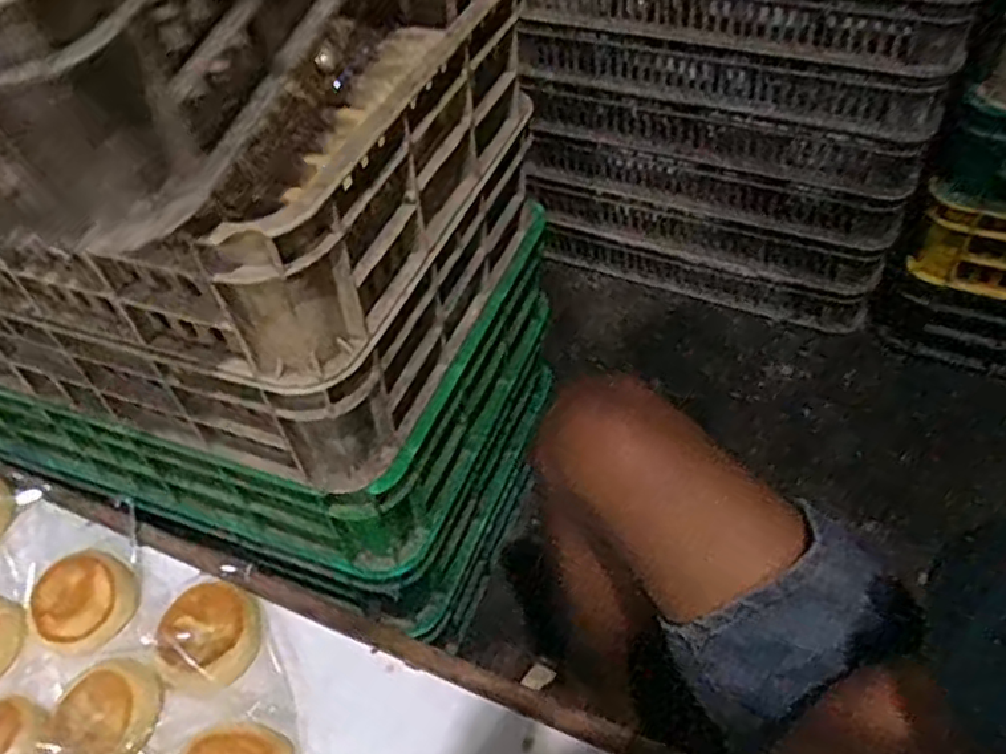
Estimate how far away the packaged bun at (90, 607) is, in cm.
77.2
